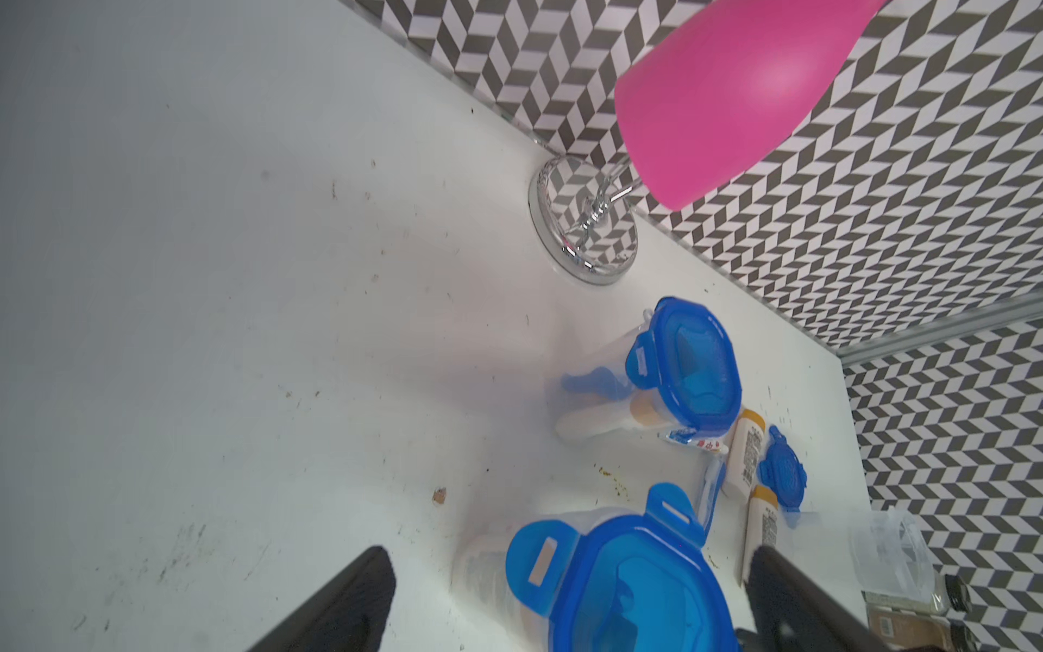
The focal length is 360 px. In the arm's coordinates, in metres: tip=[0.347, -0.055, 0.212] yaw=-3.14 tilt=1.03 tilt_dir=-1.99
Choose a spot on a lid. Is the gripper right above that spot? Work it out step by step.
Lid: pixel (682, 356)
Where the gripper would land: (390, 537)
Offset right in the image ≈ 0.132 m
Offset up in the image ≈ 0.102 m
Image right, in the arm's axes = (cos(yaw), sin(yaw)) = (cos(-3.14), sin(-3.14)) = (-1.000, -0.002)
Image up, in the arm's axes = (-sin(yaw), cos(yaw)) = (0.002, -1.000)
Move = offset right × image right + offset up × image up = 0.132 × (-1.000, -0.002) + 0.102 × (0.002, -1.000) = (-0.132, -0.102) m
Goal = tip + move = (0.347, -0.055) + (-0.132, -0.102) = (0.215, -0.157) m
Distance to move = √((-0.132)² + (-0.102)²) = 0.167 m
Lined up (within 0.02 m)? 0.167 ≥ 0.02, so no
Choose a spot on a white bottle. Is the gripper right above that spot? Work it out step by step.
White bottle: pixel (747, 444)
Where the gripper would land: (390, 537)
Offset right in the image ≈ 0.402 m
Offset up in the image ≈ 0.096 m
Image right, in the arm's axes = (cos(yaw), sin(yaw)) = (cos(-3.14), sin(-3.14)) = (-1.000, -0.002)
Image up, in the arm's axes = (-sin(yaw), cos(yaw)) = (0.002, -1.000)
Move = offset right × image right + offset up × image up = 0.402 × (-1.000, -0.002) + 0.096 × (0.002, -1.000) = (-0.402, -0.097) m
Goal = tip + move = (0.347, -0.055) + (-0.402, -0.097) = (-0.055, -0.152) m
Distance to move = √((-0.402)² + (-0.097)²) = 0.414 m
Lined up (within 0.02 m)? 0.414 ≥ 0.02, so no
